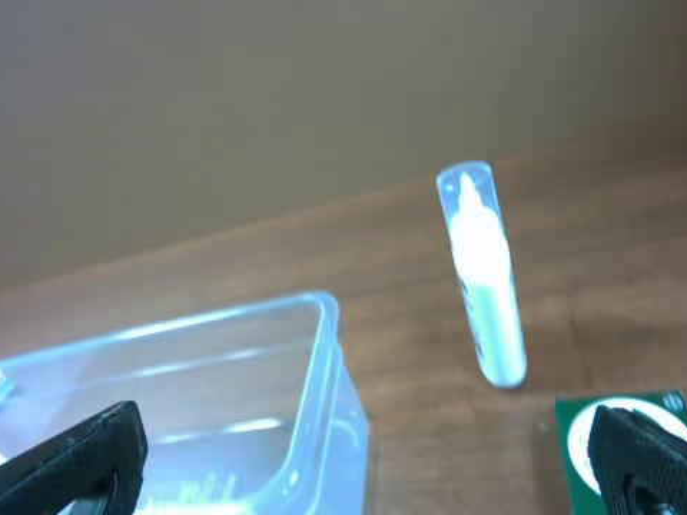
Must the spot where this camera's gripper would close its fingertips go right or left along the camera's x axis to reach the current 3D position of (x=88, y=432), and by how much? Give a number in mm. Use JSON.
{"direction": "left", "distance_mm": 49}

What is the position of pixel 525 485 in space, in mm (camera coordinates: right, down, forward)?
(96, 120, 236)

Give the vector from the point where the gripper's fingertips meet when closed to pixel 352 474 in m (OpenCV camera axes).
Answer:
(-0.002, 0.090, 0.172)

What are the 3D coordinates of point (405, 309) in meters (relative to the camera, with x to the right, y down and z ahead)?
(0.054, 0.044, 0.393)

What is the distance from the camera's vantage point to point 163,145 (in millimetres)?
623

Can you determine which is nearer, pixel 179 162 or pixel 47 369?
pixel 47 369

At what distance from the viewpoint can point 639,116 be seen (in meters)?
0.52

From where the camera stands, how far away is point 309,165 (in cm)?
61.2

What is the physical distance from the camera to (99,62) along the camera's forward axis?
574 millimetres

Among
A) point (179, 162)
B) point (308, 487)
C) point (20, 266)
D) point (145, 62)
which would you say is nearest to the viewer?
point (308, 487)

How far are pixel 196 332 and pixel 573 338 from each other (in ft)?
0.81

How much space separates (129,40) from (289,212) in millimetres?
276

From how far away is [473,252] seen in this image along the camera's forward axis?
243 millimetres

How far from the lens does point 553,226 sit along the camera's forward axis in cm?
41.6

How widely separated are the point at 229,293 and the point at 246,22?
0.30 meters

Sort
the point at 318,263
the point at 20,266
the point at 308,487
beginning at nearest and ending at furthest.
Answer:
the point at 308,487, the point at 318,263, the point at 20,266

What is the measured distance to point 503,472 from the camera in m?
0.25

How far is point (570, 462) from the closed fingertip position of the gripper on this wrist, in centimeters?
16.9

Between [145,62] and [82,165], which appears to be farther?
[82,165]

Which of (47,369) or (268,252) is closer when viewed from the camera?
(47,369)

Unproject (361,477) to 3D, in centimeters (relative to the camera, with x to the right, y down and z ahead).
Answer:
(1.1, 13.1, 27.6)

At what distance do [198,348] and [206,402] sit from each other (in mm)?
55

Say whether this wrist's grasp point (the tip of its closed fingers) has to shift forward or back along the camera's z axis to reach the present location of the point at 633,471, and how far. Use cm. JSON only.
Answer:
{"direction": "back", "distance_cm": 1.7}

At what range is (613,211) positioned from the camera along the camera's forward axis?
0.40 metres

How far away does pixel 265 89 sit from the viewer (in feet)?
1.85

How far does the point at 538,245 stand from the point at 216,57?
41.8 centimetres

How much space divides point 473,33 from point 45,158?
0.58 m
